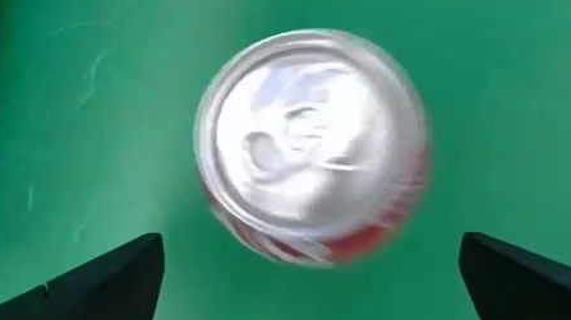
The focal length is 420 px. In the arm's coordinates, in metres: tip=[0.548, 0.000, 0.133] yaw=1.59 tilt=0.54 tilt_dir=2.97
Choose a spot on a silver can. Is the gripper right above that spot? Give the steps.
Silver can: at (312, 137)
Where the gripper would land: (302, 253)
Offset right in the picture ≈ 0.002 m
Offset up in the picture ≈ 0.034 m
Picture right, in the arm's axes = (cos(yaw), sin(yaw)) = (cos(1.59), sin(1.59)) = (-0.019, 1.000)
Picture up, in the arm's axes = (-sin(yaw), cos(yaw)) = (-1.000, -0.019)
Move = offset right * picture right + offset up * picture up = 0.002 * (-0.019, 1.000) + 0.034 * (-1.000, -0.019) = (-0.034, 0.001) m
Goal = tip + move = (0.548, 0.000) + (-0.034, 0.001) = (0.514, 0.001) m
Distance to move = sqrt((-0.034)^2 + 0.001^2) = 0.034 m
Lined up (within 0.02 m)? 0.034 >= 0.02, so no
